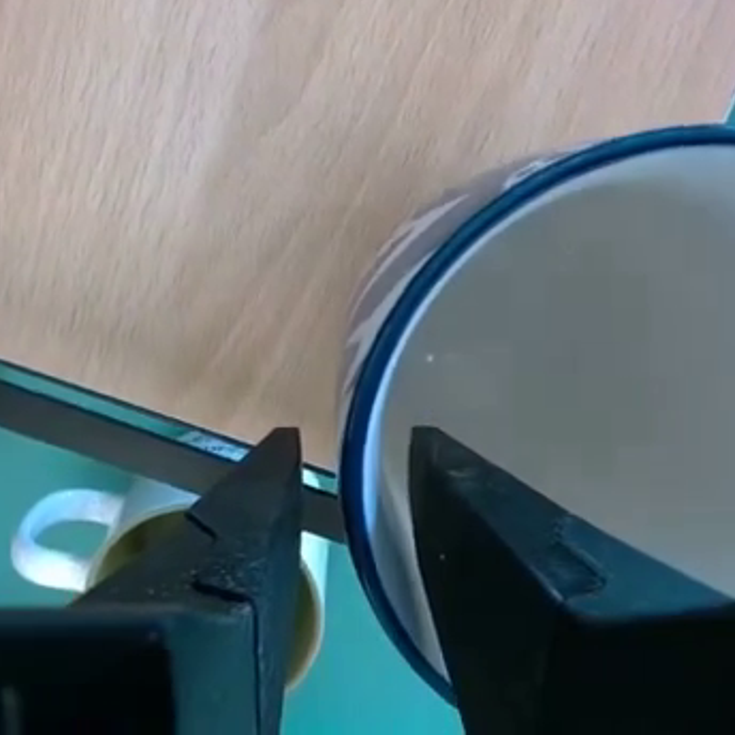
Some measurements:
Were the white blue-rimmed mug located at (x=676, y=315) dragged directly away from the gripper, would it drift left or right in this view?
right
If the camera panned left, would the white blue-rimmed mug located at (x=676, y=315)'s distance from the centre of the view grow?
yes
